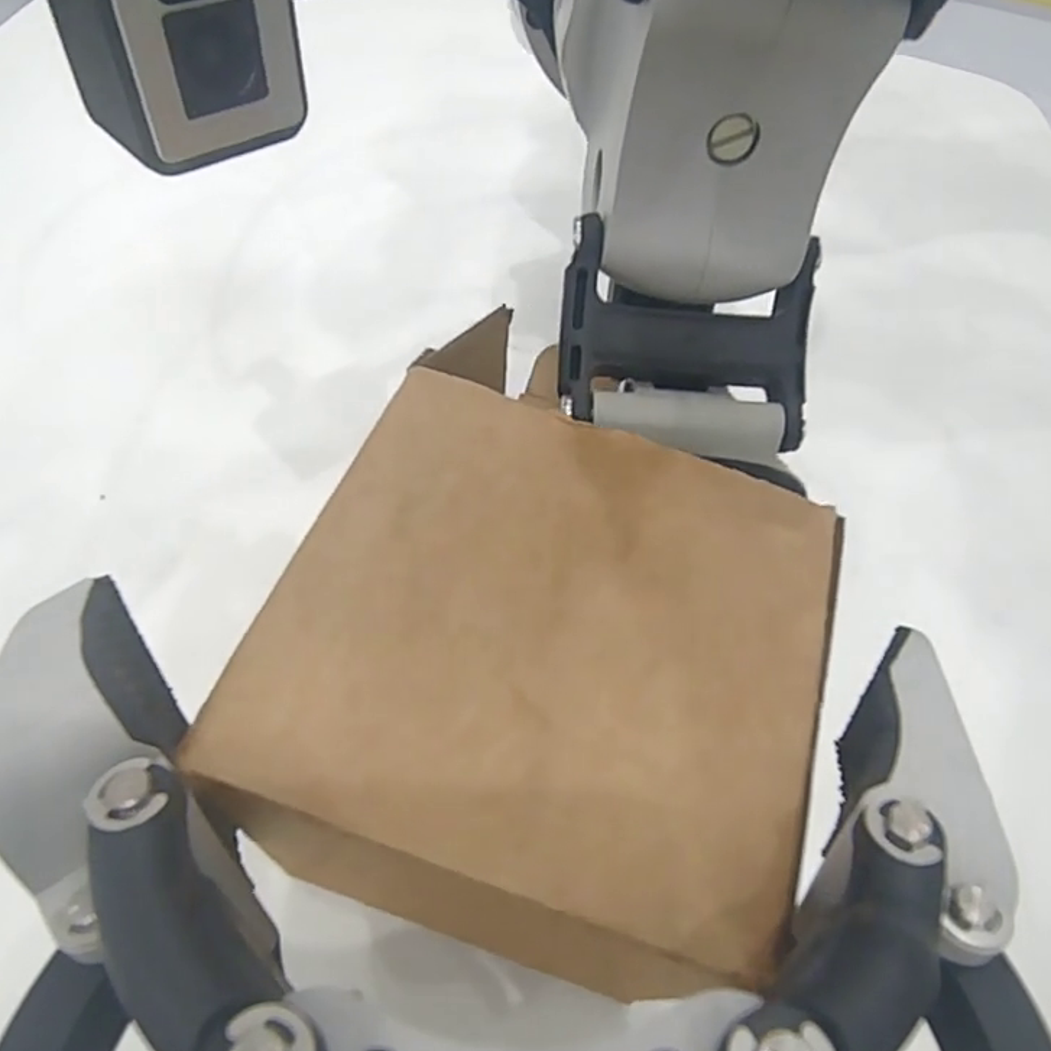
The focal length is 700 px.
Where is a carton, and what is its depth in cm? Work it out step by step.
Location: (547, 693)
Endpoints: (278, 584), (805, 784)
Span in the image = √((805 - 278)² + (784 - 584)²) = 564 px
Physical span ≈ 8.2 cm
Distance = focal length × physical span / span in the image = 700 × 8.2 / 564 = 10.2 cm
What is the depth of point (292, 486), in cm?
20.8
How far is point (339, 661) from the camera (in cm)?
9.7
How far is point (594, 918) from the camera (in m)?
0.084
